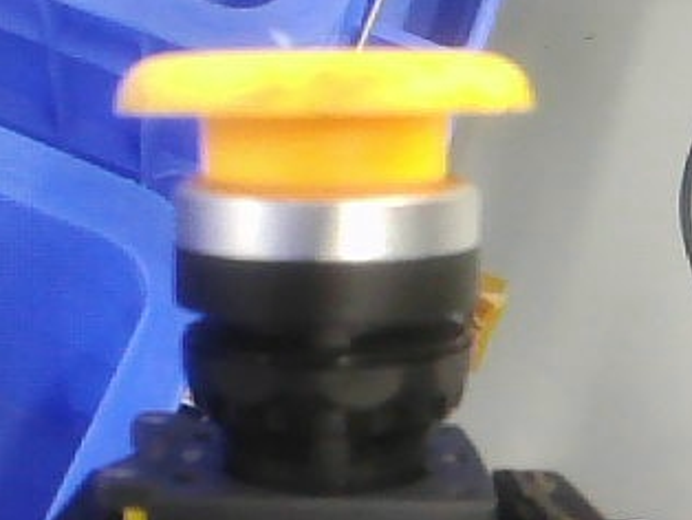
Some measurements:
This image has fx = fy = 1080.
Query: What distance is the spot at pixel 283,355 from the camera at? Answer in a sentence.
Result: In camera coordinates, the spot at pixel 283,355 has a depth of 9.7 cm.
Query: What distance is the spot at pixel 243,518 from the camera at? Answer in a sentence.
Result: In camera coordinates, the spot at pixel 243,518 has a depth of 9.5 cm.
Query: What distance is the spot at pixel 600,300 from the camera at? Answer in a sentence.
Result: In camera coordinates, the spot at pixel 600,300 has a depth of 102.5 cm.
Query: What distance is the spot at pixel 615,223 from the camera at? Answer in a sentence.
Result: In camera coordinates, the spot at pixel 615,223 has a depth of 105.0 cm.
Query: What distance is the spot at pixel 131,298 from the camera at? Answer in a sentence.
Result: In camera coordinates, the spot at pixel 131,298 has a depth of 24.8 cm.
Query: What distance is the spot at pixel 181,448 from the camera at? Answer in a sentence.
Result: In camera coordinates, the spot at pixel 181,448 has a depth of 10.7 cm.
